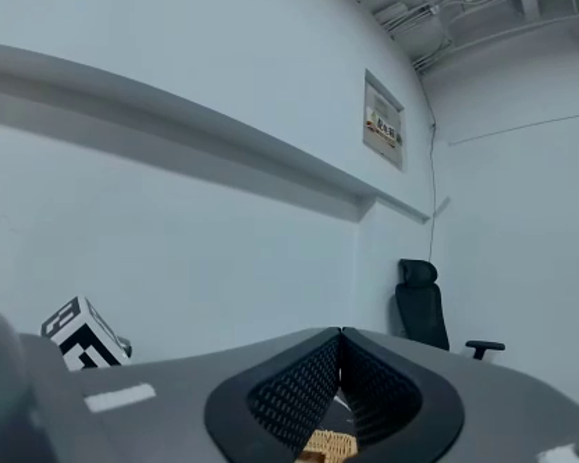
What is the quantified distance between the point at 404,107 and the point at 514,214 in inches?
41.61

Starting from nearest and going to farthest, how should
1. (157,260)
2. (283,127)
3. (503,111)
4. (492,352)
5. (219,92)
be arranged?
(219,92) < (157,260) < (283,127) < (492,352) < (503,111)

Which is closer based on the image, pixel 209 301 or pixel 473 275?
pixel 209 301

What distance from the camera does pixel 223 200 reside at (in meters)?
0.725

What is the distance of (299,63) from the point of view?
0.719 m

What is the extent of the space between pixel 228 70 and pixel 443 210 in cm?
154.0

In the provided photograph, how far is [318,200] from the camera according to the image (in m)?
0.942

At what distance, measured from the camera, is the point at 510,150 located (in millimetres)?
858

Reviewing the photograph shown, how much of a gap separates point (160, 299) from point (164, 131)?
20.23 inches

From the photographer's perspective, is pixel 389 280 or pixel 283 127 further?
pixel 389 280

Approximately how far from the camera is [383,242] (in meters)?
1.021

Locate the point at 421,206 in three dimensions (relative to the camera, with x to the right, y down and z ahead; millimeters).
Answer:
(853, -166, 1184)

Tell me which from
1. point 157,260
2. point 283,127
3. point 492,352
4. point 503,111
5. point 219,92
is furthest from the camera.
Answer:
point 503,111

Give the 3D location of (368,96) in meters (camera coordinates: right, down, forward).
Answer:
(0.418, -0.787, 1.016)

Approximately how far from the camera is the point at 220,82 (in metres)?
0.559

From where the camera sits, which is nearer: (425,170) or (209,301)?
(209,301)

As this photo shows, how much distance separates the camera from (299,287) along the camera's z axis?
2.841 ft

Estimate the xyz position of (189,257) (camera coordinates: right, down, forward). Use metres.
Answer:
(-0.314, 0.082, 0.659)

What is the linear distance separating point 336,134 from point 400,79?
3.348 ft

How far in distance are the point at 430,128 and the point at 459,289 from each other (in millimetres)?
1343

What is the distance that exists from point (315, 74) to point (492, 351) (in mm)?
1841

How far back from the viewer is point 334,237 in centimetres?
98.5

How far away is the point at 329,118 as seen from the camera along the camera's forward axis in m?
0.789
